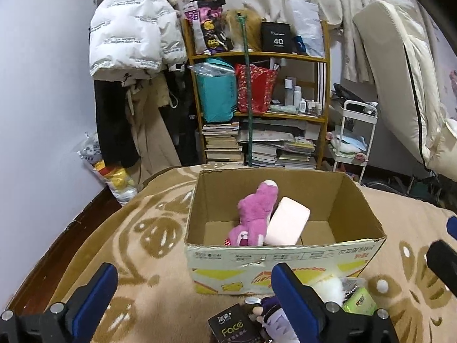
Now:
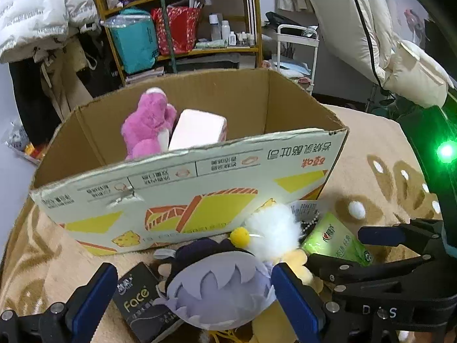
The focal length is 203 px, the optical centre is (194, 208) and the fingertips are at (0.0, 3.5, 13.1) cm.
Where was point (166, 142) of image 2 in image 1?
[268, 221]
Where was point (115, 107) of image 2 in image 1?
[230, 180]
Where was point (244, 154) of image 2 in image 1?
[328, 251]
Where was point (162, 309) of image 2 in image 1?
[252, 336]
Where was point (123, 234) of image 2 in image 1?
[233, 283]
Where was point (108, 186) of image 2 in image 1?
[251, 256]
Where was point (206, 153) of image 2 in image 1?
[311, 249]
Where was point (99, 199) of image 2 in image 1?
[238, 261]
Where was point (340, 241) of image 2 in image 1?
[366, 307]
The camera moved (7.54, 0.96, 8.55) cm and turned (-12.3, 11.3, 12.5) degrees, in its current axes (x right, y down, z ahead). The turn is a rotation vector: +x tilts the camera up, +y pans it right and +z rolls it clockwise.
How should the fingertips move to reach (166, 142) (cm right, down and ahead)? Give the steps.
Match in image 1: (268, 221)
Lens distortion: too large to triangulate
Depth by eye ≈ 20.0 cm
Right of the camera ≈ -2.9 cm
Down from the camera ≈ -6.8 cm
From the fingertips = (right, down, depth) − fingertips = (-2.9, -6.8, 20.0) − (0.0, 3.5, 13.1) = (-2.9, -10.3, 6.9) cm
Between the fingers? no
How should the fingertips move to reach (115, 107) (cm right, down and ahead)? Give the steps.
Match in image 1: (230, 180)
Lens distortion: too large to triangulate
Depth by eye ≈ 20.5 cm
Right of the camera ≈ -9.3 cm
Down from the camera ≈ -12.0 cm
From the fingertips = (right, down, depth) − fingertips = (-9.3, -12.0, 20.5) − (0.0, 3.5, 13.1) = (-9.3, -15.5, 7.4) cm
Between the fingers? no
